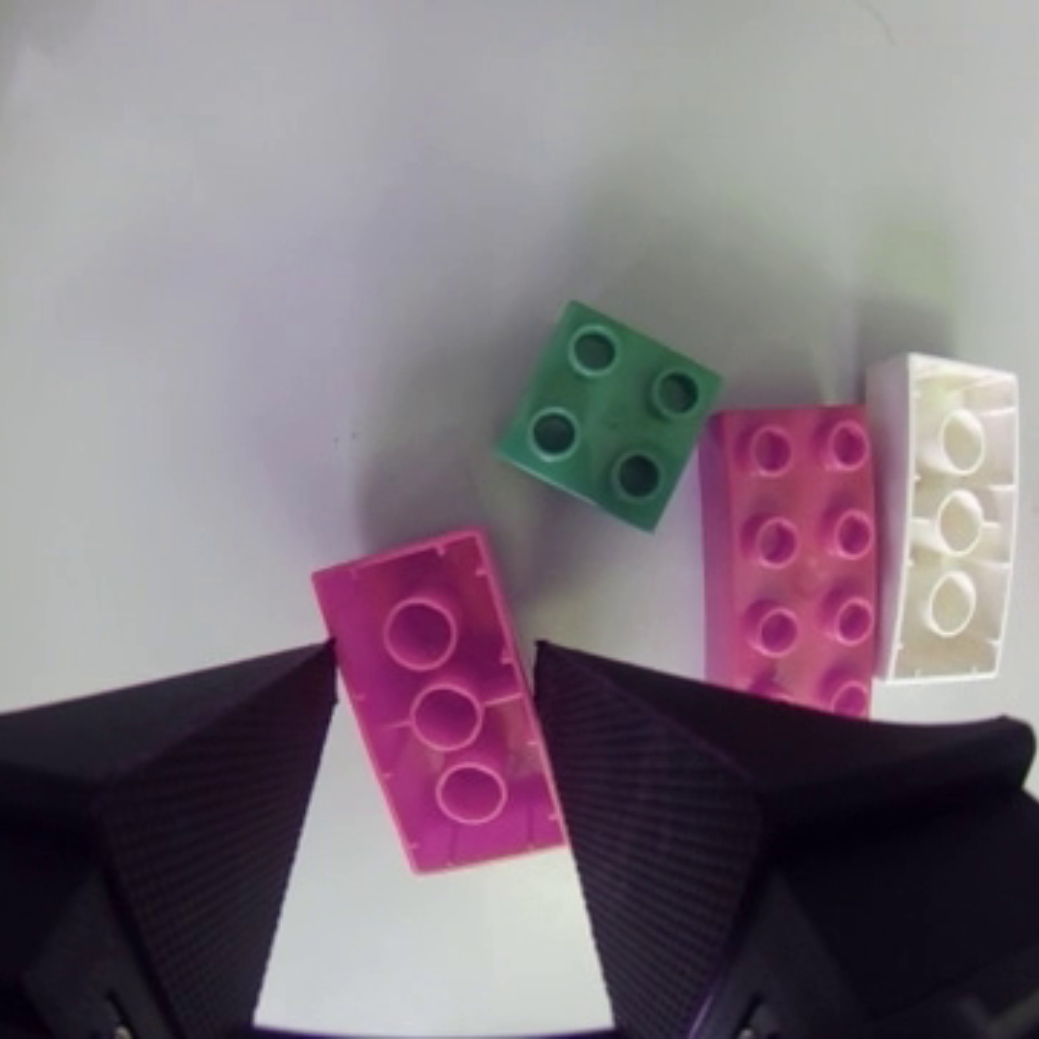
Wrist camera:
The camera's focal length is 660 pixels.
A tight bounding box around the large pink brick at (417, 610) must grow to also include the small green brick at (601, 434). Which side edge has to be pushed outward, the left or right one?
right
If we keep only the pixel columns to the right of the large pink brick at (417, 610)'s center, is the small green brick at (601, 434)'s center kept?
yes
